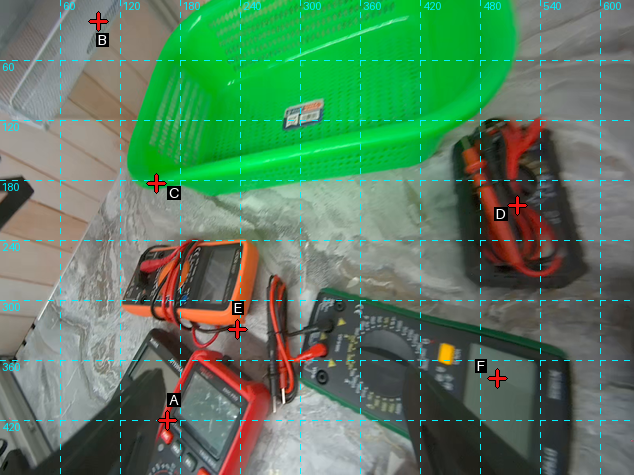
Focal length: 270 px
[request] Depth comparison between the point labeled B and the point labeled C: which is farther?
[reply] The point labeled B
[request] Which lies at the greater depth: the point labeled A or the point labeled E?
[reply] The point labeled E
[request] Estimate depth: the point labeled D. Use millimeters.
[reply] 207 millimetres
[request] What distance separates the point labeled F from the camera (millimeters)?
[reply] 191 millimetres
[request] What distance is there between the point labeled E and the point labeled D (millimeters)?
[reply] 272 millimetres
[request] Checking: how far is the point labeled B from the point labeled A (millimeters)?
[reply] 554 millimetres
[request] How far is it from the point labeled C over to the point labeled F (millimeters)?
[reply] 336 millimetres
